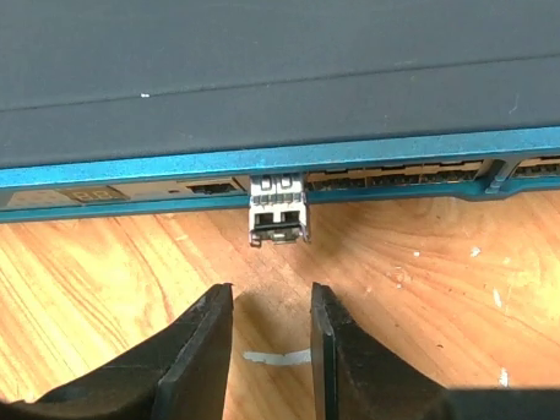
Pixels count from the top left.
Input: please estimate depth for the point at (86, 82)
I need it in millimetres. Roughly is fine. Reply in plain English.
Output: The point at (86, 82) is at a depth of 134 mm.
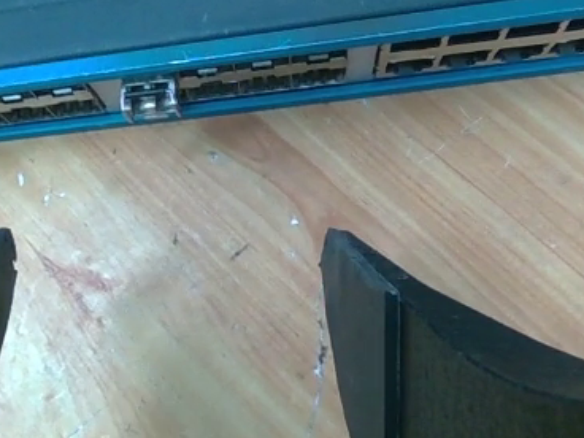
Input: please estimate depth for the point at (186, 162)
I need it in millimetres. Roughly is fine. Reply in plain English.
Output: The point at (186, 162) is at a depth of 196 mm.
